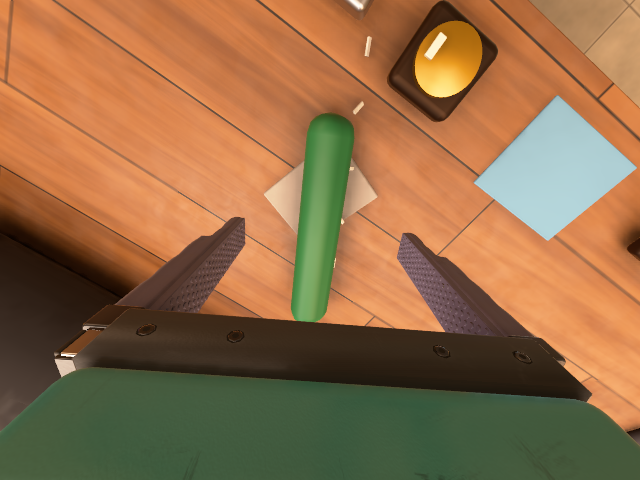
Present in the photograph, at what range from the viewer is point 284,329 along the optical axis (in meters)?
0.073

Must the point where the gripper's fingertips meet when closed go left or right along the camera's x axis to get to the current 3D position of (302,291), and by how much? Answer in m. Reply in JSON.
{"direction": "left", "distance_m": 0.027}

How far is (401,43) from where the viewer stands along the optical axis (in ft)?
0.911

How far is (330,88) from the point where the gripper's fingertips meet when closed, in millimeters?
205

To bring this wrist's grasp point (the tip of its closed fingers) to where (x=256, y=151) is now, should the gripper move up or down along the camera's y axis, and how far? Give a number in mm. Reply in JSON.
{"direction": "up", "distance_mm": 119}

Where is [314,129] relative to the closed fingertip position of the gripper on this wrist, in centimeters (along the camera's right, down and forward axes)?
(-0.9, -12.1, 6.8)

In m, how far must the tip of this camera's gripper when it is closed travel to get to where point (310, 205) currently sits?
0.105

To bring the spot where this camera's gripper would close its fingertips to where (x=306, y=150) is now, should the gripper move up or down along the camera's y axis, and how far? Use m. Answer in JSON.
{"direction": "up", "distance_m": 0.104}

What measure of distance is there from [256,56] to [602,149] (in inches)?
16.74

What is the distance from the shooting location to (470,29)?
0.224 meters

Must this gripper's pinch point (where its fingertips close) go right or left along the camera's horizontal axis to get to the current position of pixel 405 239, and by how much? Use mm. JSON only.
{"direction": "right", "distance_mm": 65}

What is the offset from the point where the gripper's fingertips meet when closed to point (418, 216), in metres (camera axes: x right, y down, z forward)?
(0.137, -0.032, 0.144)

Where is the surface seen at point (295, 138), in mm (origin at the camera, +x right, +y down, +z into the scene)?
(-32, -134, 328)

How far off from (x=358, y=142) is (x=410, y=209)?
0.117m

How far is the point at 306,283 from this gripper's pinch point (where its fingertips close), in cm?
15.1

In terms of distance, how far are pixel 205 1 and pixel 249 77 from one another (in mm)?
85

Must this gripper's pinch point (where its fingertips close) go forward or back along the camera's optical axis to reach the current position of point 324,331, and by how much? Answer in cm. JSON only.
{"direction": "back", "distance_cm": 13.4}

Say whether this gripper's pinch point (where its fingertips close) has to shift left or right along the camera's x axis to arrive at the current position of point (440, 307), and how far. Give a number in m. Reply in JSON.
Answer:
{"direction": "right", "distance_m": 0.064}

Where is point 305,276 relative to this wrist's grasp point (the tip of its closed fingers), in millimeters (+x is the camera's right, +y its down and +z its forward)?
(-23, 51, 132)

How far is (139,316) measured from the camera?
0.238 ft
